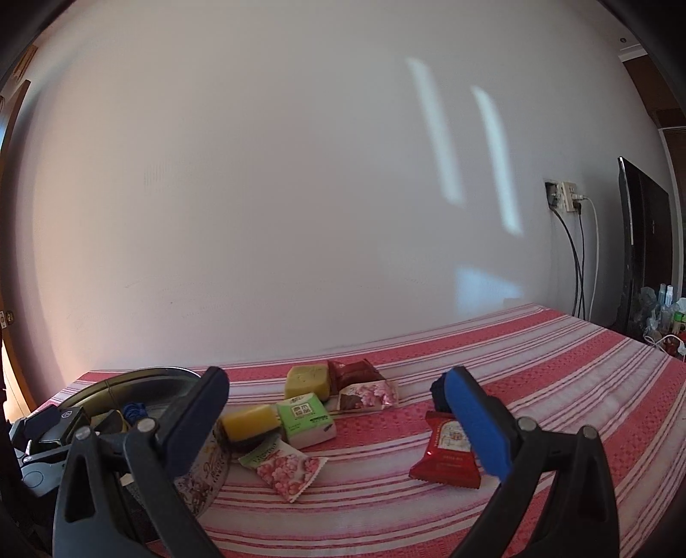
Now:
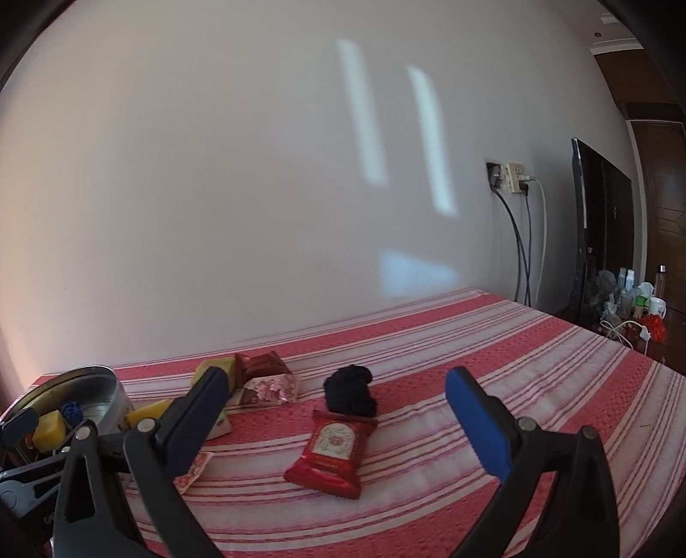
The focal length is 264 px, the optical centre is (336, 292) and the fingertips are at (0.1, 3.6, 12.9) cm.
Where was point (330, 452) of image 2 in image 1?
[454, 447]
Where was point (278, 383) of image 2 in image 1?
[381, 388]
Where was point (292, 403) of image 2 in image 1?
[395, 407]
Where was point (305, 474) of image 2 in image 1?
[433, 469]
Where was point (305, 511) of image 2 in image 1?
[430, 505]
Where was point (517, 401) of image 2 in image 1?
[588, 401]
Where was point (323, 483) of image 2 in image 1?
[450, 475]
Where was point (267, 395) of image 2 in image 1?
[371, 401]
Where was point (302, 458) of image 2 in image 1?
[428, 454]
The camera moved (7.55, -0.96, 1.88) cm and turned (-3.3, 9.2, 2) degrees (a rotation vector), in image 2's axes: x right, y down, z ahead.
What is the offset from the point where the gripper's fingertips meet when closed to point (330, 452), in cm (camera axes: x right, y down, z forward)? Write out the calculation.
In image 1: (454, 447)
Lens distortion: too large to triangulate
Depth ≈ 17.5 cm
Right of the camera ≈ -0.5 cm
Down from the camera ≈ 12.2 cm
From the fingertips = (right, down, depth) - fingertips = (-0.5, 12.2, 17.5) - (0.1, 3.6, 12.9) = (-0.6, 8.6, 4.6) cm
If I closed now, would that point be between the fingertips? no
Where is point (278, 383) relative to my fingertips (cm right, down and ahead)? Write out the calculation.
In image 1: (381, 388)
Lens distortion: too large to triangulate
Depth ≈ 28.8 cm
Right of the camera ≈ -6.8 cm
Down from the camera ≈ 10.4 cm
From the fingertips = (right, down, depth) - fingertips = (-6.8, 10.4, 28.8) - (0.1, 3.6, 12.9) = (-6.9, 6.8, 15.9) cm
If I closed now, would that point be between the fingertips? no
